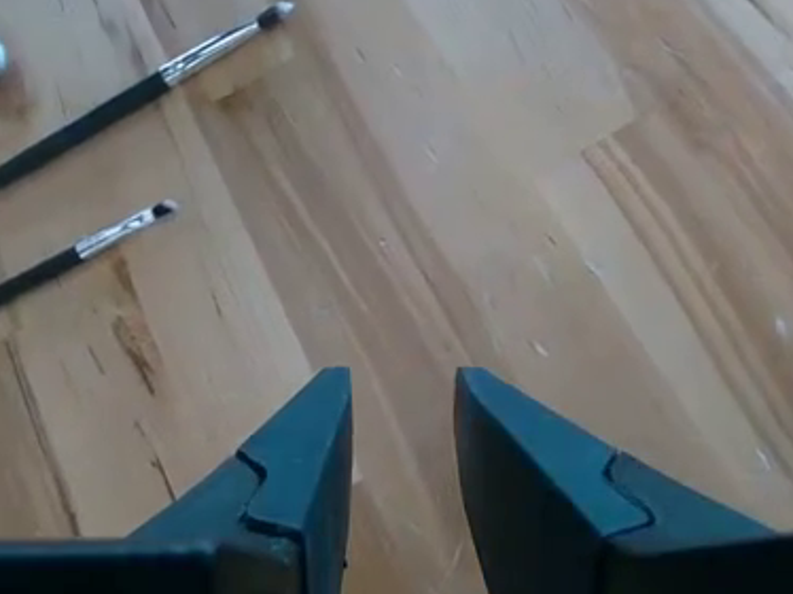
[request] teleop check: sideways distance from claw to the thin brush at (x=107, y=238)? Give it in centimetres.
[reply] 9.4cm to the left or so.
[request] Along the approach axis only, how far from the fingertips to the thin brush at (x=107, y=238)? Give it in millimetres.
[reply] 138mm ahead.
